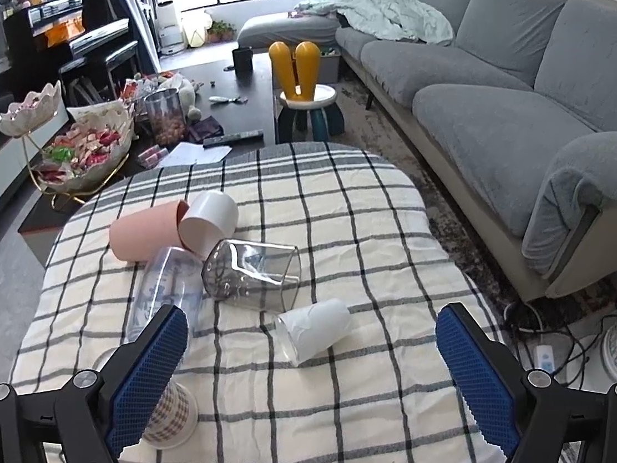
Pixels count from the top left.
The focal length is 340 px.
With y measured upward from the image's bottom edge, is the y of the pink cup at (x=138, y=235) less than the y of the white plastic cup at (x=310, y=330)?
no
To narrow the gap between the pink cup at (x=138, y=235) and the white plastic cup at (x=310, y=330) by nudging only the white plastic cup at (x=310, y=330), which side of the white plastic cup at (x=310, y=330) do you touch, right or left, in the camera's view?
right
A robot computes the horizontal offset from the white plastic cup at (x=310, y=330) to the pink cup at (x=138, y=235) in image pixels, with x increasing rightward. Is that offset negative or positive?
negative
